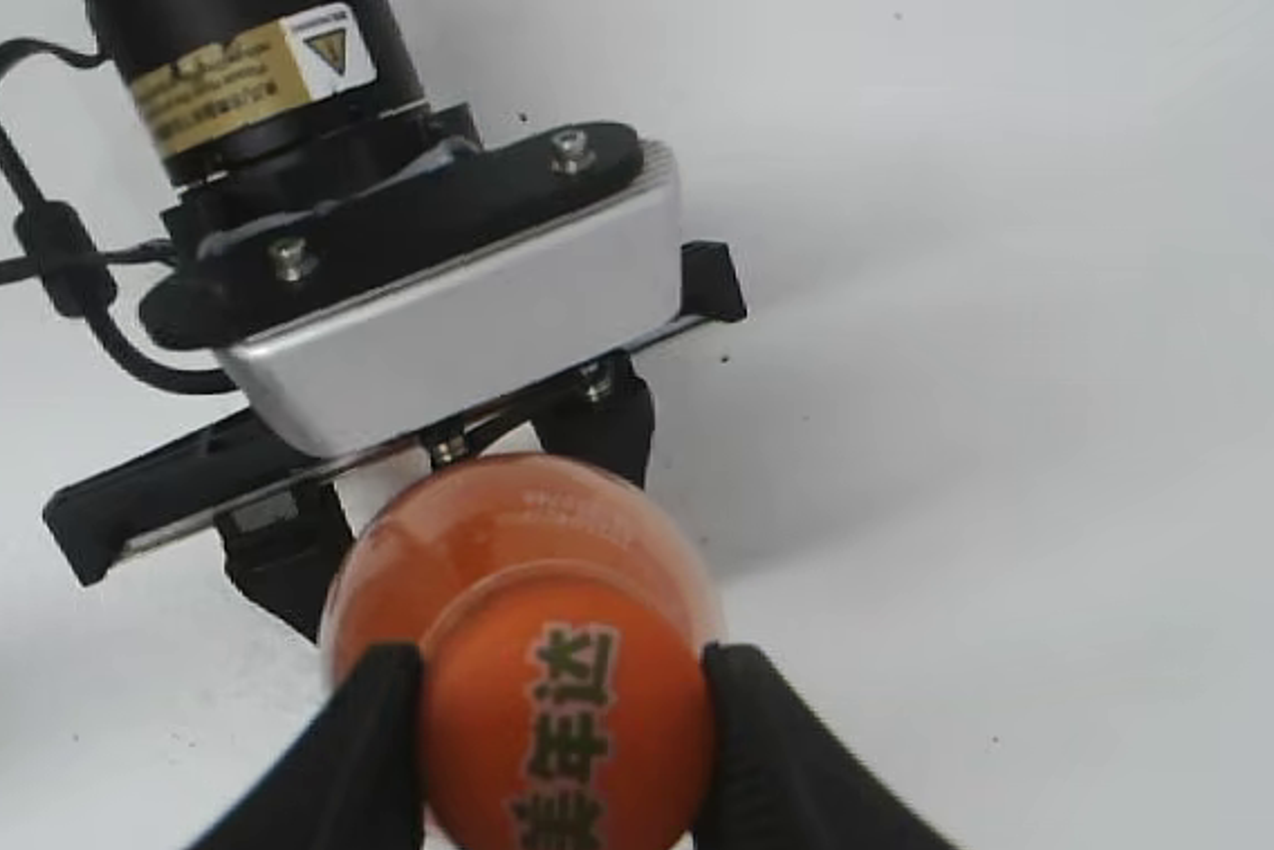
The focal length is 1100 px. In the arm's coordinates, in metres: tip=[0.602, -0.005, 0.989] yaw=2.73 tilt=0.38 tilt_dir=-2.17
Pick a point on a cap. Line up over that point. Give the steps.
Cap: at (568, 756)
Spot straight below the gripper: (566, 728)
Offset right in the image ~ -0.002 m
Offset up in the image ~ 0.004 m
Image right, in the arm's axes = (cos(yaw), sin(yaw)) = (cos(2.73), sin(2.73)) = (-0.916, 0.400)
Image up, in the arm's axes = (-sin(yaw), cos(yaw)) = (-0.400, -0.916)
Move = offset right * image right + offset up * image up = -0.002 * (-0.916, 0.400) + 0.004 * (-0.400, -0.916) = (0.000, -0.004) m
New position = tip + move = (0.602, -0.005) + (0.000, -0.004) = (0.602, -0.009) m
Length of the move = sqrt(0.000**2 + (-0.004)**2) = 0.004 m
Lined up already (within 0.02 m)? 0.004 < 0.02, so yes
